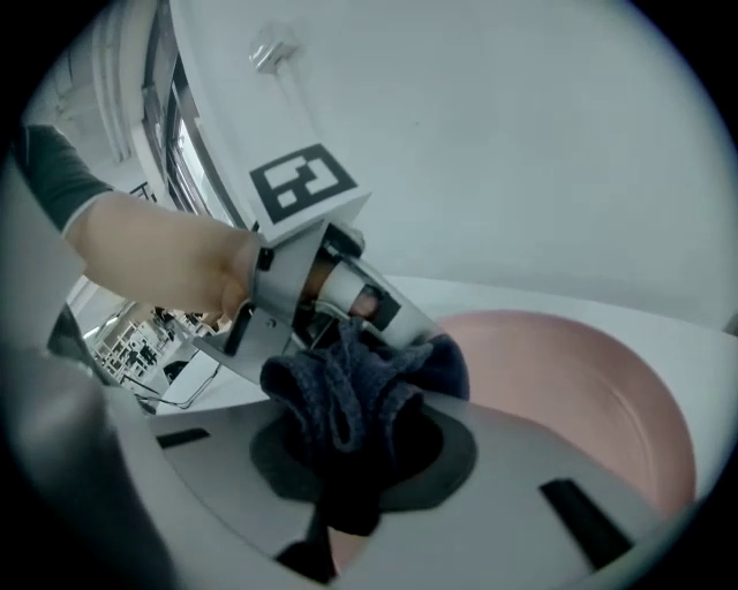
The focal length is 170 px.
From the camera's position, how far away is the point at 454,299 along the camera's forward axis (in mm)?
214

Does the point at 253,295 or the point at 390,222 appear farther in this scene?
the point at 390,222

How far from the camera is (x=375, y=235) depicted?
350 millimetres

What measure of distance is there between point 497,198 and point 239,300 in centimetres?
32.0

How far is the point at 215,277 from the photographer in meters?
0.094

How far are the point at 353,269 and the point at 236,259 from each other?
2.99 inches

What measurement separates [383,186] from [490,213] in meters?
0.181

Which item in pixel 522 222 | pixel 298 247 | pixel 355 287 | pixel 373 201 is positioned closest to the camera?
pixel 298 247

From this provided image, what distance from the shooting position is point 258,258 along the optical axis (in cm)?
8.1

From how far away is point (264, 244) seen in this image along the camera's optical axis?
79 millimetres

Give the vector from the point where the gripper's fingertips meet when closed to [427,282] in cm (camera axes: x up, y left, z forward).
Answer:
(7.2, -9.2, 15.1)

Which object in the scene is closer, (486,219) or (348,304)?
(348,304)

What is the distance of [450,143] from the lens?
0.599 ft

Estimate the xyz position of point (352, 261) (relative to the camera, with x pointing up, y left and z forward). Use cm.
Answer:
(2.0, 1.2, 10.3)

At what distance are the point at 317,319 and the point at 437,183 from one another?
0.258m

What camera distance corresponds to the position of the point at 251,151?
33.5 centimetres

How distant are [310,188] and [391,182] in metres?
0.230

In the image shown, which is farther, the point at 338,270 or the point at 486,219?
the point at 486,219

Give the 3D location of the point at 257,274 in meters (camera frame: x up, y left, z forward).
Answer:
(0.011, 0.061, 0.083)

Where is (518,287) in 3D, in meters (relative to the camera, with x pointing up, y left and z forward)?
(0.014, -0.265, 0.260)

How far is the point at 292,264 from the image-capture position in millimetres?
85

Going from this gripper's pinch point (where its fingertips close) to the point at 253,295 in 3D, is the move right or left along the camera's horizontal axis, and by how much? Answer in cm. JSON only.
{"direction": "left", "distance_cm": 6.2}

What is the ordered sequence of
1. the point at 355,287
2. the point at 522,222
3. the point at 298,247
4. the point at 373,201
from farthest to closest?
the point at 373,201, the point at 522,222, the point at 355,287, the point at 298,247

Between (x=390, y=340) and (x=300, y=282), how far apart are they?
64 mm

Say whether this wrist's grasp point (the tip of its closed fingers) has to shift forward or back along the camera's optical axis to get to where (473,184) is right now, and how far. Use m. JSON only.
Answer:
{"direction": "forward", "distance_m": 0.099}

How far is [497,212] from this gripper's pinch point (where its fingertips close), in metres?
0.282

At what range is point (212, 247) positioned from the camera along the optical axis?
0.090 meters
